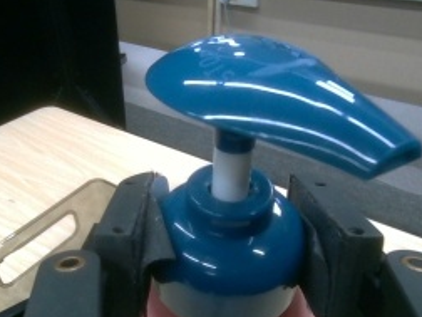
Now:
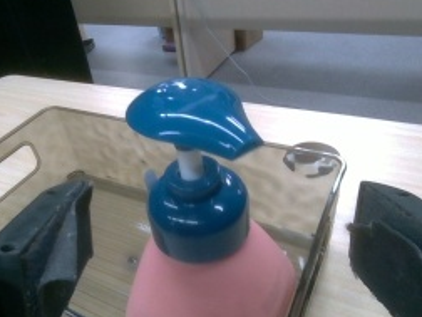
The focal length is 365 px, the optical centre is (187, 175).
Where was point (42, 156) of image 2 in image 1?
[81, 223]
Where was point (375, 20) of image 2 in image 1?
[406, 90]
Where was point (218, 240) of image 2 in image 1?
moved
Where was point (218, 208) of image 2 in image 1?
moved
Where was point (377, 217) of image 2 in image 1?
on the gripper
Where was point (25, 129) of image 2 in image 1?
[72, 199]
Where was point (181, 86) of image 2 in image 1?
moved
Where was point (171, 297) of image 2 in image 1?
out of view
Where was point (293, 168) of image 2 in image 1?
hidden
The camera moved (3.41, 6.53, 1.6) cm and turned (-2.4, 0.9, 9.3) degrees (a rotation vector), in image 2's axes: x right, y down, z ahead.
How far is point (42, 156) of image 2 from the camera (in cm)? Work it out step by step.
In image 1: (81, 223)
Lens distortion: small
With the camera's turn undone = (81, 223) rotated by (2.4, -0.9, -9.3) degrees = (83, 225)
Shift in y = 225 - 156 = 69 px
Pixels from centre = 225 - 175 = 50 px
Depth = (focal length * move down - pixels from centre * move ahead) / shift = (365 * 6.53 - 50 * 1.6) / 69 = (2383.45 - 80) / 69 = 2303.45 / 69 = 33.4 cm
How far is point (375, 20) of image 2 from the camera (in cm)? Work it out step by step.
In image 1: (406, 90)
Lens distortion: small
With the camera's turn undone = (406, 90) rotated by (2.4, -0.9, -9.3) degrees = (383, 40)
Shift in y = 40 - 20 = 20 px
Pixels from centre = 40 - 175 = -135 px
Depth = (focal length * move down - pixels from centre * move ahead) / shift = (365 * 6.53 - (-135) * 1.6) / 20 = (2383.45 - (-216)) / 20 = 2599.45 / 20 = 130.0 cm
